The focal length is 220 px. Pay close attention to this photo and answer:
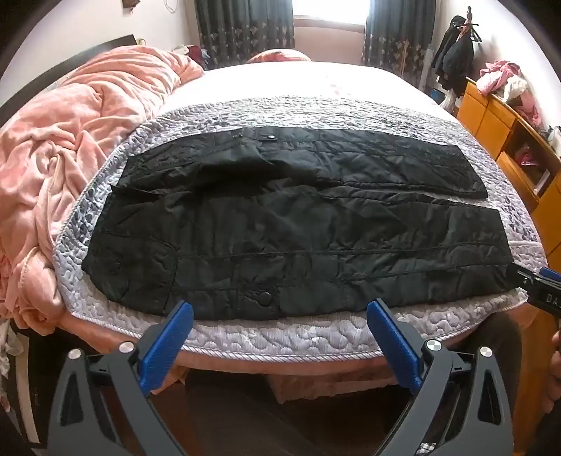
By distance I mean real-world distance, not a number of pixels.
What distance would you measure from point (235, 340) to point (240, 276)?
0.286 ft

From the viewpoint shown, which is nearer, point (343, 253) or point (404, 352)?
point (404, 352)

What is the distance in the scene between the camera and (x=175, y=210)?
1.059 ft

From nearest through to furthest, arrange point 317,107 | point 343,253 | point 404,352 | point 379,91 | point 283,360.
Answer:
point 404,352 → point 283,360 → point 343,253 → point 317,107 → point 379,91

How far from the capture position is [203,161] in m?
0.35

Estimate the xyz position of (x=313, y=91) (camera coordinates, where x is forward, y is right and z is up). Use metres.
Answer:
(0.679, 0.126, 0.556)

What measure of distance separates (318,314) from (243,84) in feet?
3.09

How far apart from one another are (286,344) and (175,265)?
0.631 feet

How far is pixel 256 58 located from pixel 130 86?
1401mm

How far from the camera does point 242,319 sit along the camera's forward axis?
264 mm

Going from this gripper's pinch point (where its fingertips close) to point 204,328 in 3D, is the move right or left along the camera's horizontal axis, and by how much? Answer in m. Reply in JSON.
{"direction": "left", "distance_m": 0.100}

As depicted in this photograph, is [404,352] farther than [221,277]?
No

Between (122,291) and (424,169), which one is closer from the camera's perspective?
(122,291)

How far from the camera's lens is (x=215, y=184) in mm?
356

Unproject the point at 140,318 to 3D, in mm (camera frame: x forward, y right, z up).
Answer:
(263, -211, -122)

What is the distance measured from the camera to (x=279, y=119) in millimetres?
524

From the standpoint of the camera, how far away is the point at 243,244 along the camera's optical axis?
1.017ft

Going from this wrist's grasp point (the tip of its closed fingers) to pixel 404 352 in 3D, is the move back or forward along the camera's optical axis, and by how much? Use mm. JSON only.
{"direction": "back", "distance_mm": 59}

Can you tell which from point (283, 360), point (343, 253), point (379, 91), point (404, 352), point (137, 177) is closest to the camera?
point (404, 352)

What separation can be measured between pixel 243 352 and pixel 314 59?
3.15m

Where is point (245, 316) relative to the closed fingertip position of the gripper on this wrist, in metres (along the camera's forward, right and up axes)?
(0.133, -0.044, -0.066)

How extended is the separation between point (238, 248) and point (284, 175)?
0.15 metres

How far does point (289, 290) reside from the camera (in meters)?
0.28

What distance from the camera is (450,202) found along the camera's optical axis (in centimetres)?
33.1

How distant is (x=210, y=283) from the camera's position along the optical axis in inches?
11.14

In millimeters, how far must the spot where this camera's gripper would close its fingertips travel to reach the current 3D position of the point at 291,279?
156

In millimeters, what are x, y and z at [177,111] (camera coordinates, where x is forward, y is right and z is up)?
(574, -339, 421)
